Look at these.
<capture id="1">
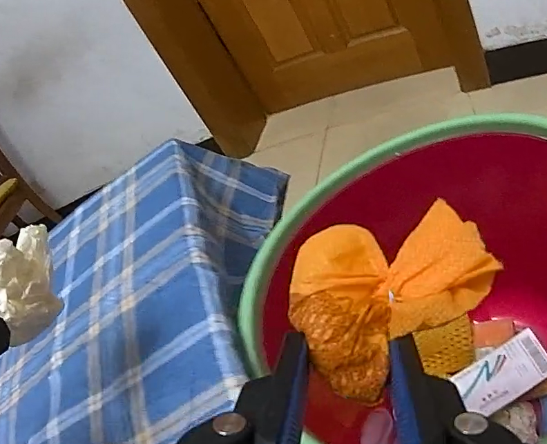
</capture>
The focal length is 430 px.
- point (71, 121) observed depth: 161.9cm
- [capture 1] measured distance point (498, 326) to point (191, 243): 28.5cm
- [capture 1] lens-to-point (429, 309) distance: 11.6cm
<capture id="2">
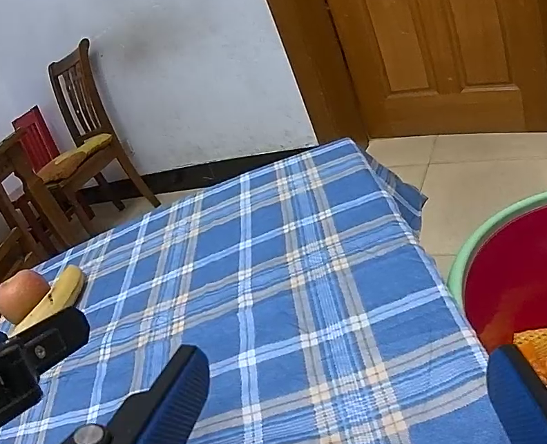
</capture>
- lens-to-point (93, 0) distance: 161.2cm
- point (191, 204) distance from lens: 55.3cm
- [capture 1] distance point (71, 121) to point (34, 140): 28.3cm
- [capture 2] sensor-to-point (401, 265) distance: 31.0cm
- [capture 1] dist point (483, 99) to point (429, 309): 124.0cm
